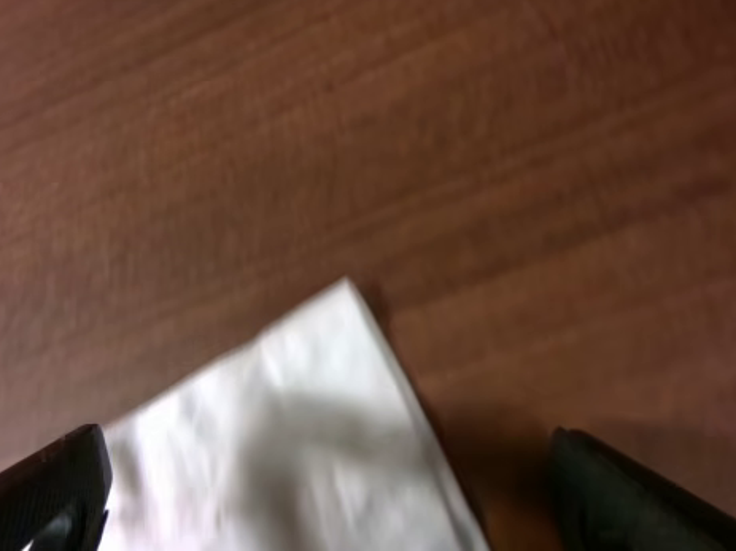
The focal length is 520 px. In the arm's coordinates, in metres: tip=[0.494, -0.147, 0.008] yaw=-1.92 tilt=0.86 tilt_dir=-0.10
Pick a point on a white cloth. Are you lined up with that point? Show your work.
White cloth: at (278, 458)
Spot straight below the gripper: (364, 457)
Error right in the image: about -0.020 m
Error up in the image: about 0.000 m
Image right, in the arm's axes = (cos(yaw), sin(yaw)) = (cos(-1.92), sin(-1.92)) = (-0.342, -0.940)
Image up, in the arm's axes = (-sin(yaw), cos(yaw)) = (0.940, -0.342)
Move = error right * image right + error up * image up = -0.020 * (-0.342, -0.940) + 0.000 * (0.940, -0.342) = (0.007, 0.019) m
New position = tip + move = (0.494, -0.147) + (0.007, 0.019) = (0.501, -0.128) m
Length of the move = sqrt(0.007^2 + 0.019^2) = 0.02025 m
Lined up (within 0.02 m)? 0.02025 >= 0.02, so no
